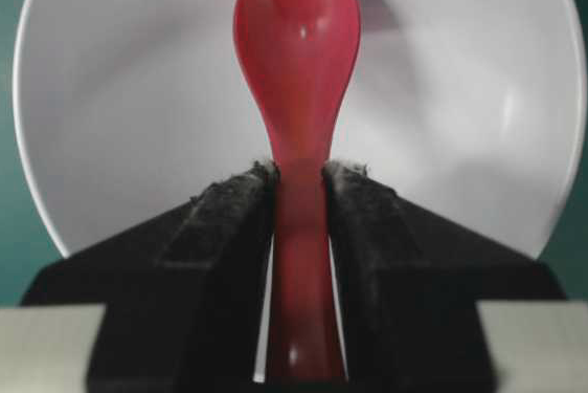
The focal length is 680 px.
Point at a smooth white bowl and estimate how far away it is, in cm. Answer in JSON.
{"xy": [465, 105], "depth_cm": 20.6}
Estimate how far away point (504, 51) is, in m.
0.187
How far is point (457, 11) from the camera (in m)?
0.200
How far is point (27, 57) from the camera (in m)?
0.190
